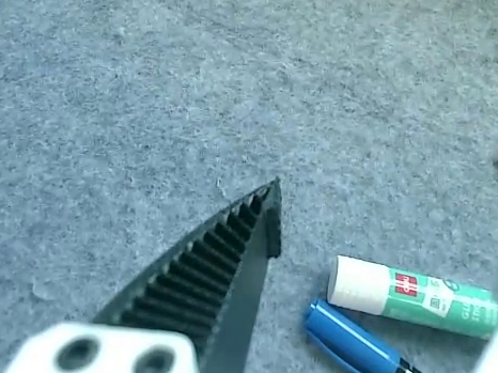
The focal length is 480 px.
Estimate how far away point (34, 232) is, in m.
0.205
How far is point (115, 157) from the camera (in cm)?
22.5
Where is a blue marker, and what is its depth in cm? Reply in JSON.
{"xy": [361, 353], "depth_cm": 18.9}
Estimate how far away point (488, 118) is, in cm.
26.1
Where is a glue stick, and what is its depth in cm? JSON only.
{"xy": [361, 285], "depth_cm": 19.3}
